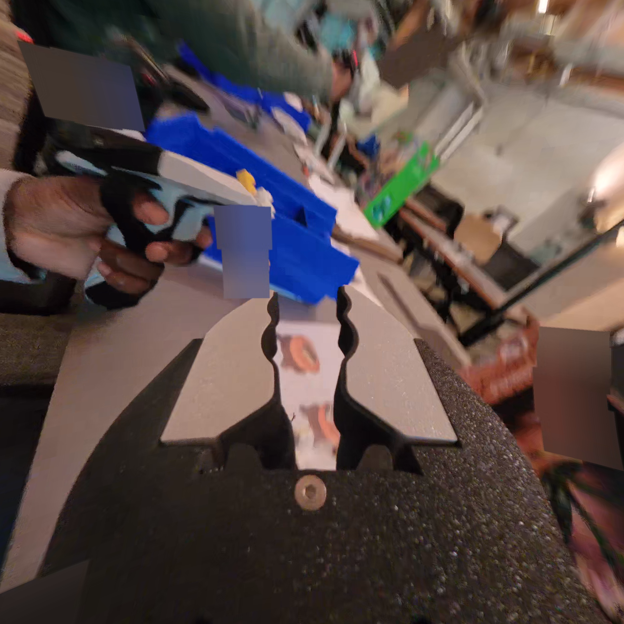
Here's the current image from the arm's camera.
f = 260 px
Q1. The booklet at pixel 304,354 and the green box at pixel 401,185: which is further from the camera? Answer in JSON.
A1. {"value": "green box"}

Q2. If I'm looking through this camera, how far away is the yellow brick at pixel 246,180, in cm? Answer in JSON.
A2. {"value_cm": 16.5}

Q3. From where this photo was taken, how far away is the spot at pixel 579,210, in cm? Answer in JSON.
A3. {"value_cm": 408.9}

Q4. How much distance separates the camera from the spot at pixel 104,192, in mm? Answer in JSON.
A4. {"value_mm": 152}

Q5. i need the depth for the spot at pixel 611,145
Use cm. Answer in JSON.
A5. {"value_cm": 344.3}

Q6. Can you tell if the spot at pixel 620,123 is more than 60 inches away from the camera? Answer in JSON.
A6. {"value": true}

